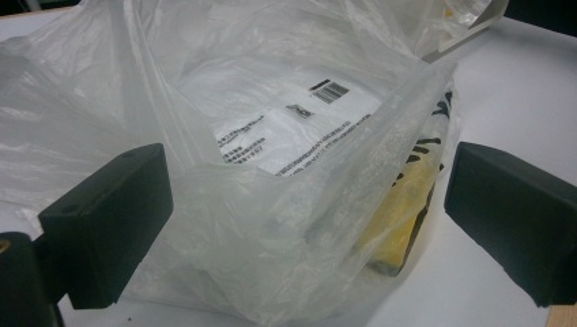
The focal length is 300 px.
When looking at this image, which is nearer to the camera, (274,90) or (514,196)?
(514,196)

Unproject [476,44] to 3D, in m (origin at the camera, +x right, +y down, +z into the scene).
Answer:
(0.289, -0.184, 0.449)

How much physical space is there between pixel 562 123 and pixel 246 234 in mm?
374

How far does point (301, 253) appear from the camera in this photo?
0.112 meters

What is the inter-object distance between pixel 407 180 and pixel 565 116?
0.952 ft

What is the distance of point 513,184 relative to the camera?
0.068m

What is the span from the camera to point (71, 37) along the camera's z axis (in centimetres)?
13.3

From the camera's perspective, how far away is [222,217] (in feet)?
0.348

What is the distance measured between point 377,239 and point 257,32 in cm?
26.4

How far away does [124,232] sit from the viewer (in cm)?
6.5

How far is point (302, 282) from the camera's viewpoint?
0.362ft

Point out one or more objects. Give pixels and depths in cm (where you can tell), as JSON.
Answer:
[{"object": "clear plastic bag", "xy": [273, 136]}, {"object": "yellow packet", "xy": [400, 210], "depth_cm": 15.4}]

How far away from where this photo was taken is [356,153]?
0.479 feet

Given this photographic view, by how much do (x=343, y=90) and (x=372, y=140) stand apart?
0.143 meters

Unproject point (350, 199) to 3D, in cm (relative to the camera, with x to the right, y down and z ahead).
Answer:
(2.9, 1.7, 13.9)

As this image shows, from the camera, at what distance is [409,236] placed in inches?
6.13

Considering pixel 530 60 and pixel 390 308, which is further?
pixel 530 60

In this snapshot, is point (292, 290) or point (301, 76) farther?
point (301, 76)
